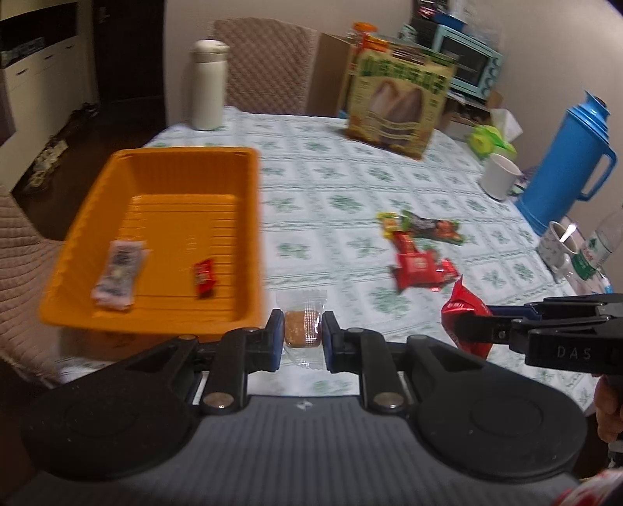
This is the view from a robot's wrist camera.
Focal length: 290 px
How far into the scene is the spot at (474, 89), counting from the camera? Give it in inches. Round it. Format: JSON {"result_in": 45}
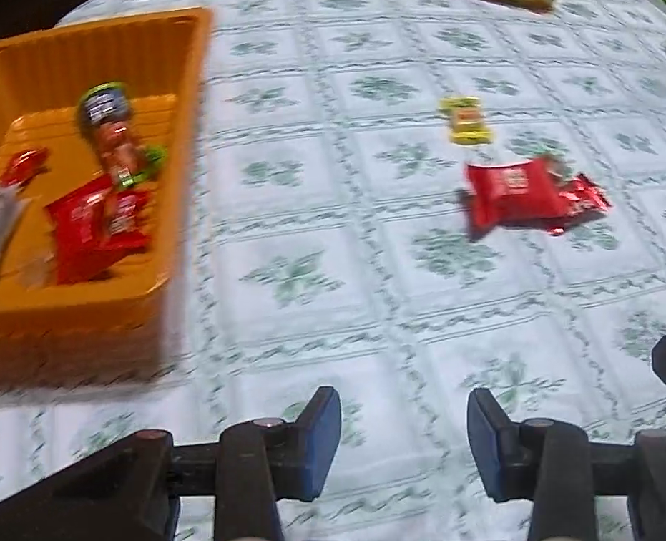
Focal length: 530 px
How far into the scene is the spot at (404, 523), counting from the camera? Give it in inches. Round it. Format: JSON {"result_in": 9}
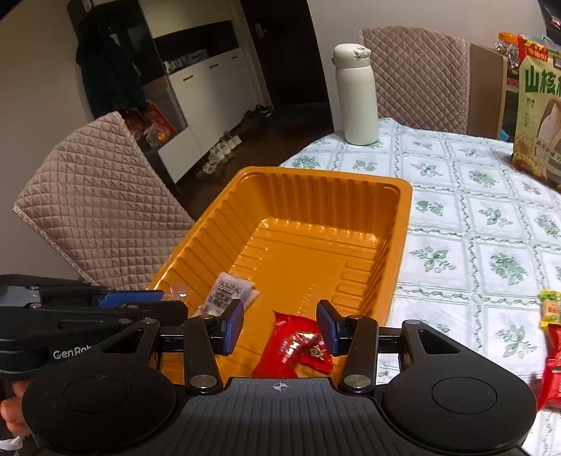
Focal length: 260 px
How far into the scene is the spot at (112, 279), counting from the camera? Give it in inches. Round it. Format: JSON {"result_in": 26}
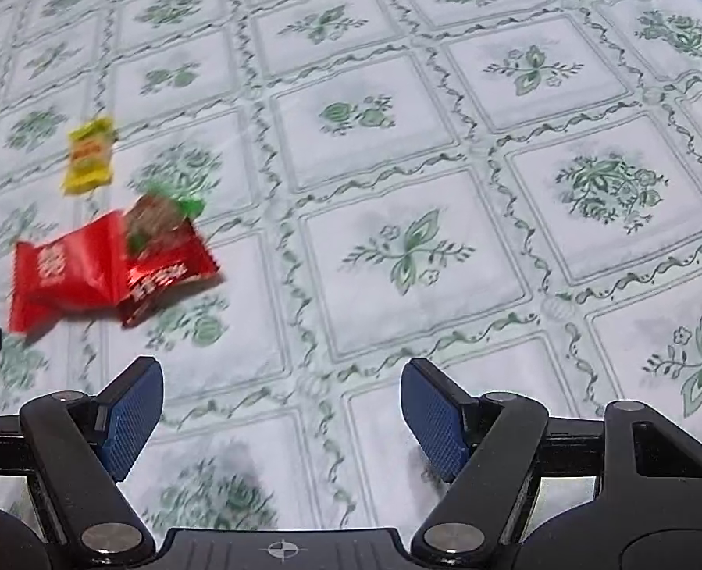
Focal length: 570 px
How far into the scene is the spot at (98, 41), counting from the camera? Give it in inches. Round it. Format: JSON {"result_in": 15}
